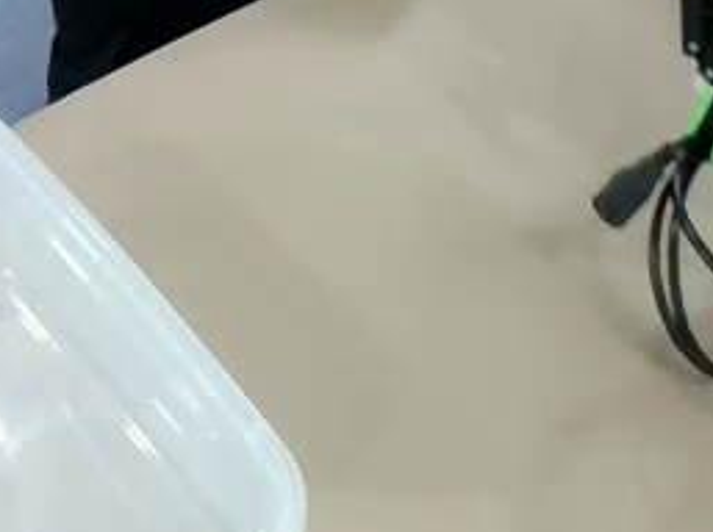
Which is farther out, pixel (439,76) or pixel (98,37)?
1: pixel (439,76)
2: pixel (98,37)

2

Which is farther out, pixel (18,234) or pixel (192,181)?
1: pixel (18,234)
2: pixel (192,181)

2

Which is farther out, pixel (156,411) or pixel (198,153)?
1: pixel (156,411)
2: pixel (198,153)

2

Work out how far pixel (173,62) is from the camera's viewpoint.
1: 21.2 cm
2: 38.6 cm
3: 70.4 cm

3

